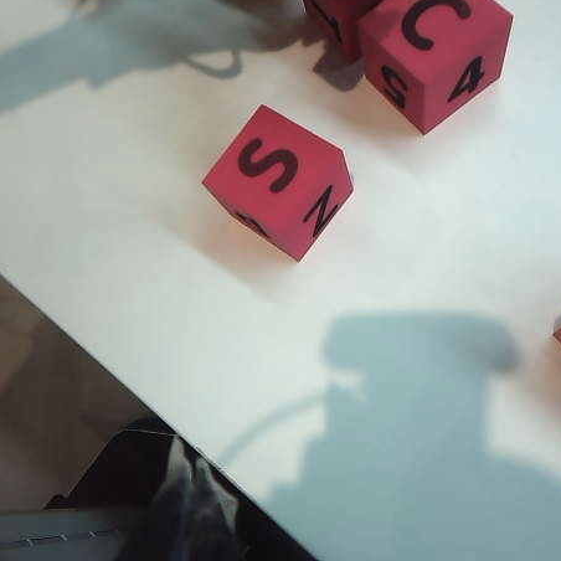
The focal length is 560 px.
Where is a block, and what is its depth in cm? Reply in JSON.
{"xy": [279, 179], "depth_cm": 27.0}
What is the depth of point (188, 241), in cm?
33.2
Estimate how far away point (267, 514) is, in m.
0.279
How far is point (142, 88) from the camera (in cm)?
37.2
